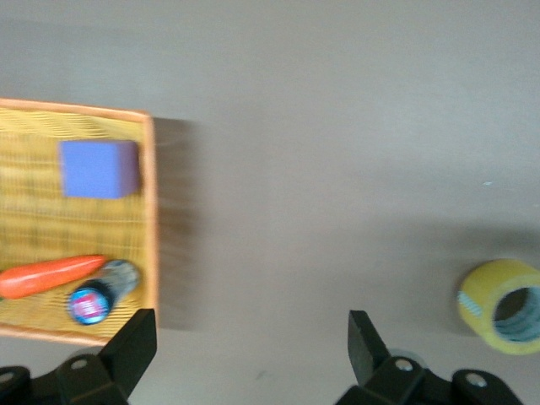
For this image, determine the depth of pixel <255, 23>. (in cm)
37.7 centimetres

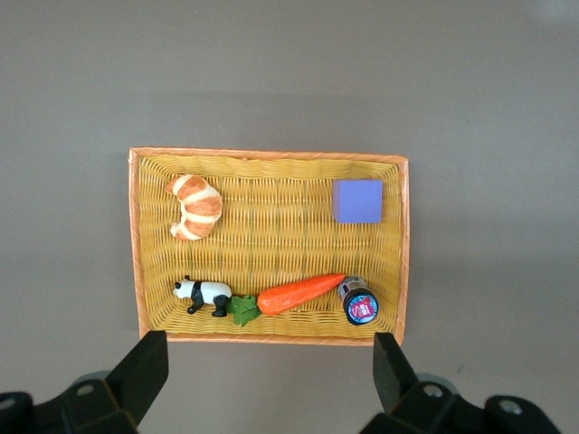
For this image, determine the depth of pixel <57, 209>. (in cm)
55.4 centimetres

